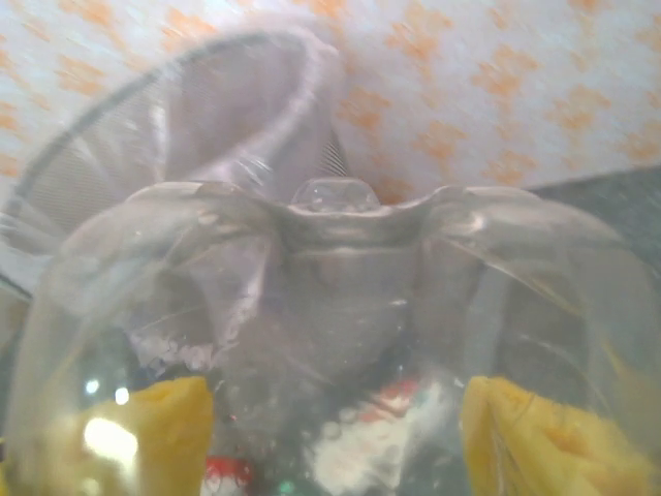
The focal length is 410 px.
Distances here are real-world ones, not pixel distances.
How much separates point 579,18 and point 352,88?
21.2cm

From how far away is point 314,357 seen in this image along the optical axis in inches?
6.15

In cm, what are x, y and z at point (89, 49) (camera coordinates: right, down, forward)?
(-25.3, -20.2, 41.2)

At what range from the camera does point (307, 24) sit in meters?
0.375

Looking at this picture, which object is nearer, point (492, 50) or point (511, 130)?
point (492, 50)

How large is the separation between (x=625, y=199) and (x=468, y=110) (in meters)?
0.202

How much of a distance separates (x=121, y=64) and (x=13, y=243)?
0.231 m

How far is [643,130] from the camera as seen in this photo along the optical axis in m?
0.426

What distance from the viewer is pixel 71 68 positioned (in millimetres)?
431

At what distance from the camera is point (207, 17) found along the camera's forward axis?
377 millimetres

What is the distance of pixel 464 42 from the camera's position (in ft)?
1.232

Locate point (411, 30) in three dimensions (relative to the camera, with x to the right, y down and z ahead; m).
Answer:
(0.071, -0.198, 0.371)

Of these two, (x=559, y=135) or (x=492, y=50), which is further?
(x=559, y=135)

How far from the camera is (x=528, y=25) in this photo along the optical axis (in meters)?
0.359

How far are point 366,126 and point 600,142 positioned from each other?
10.20 inches

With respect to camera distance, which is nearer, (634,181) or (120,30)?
(120,30)

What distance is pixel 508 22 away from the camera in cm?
35.9
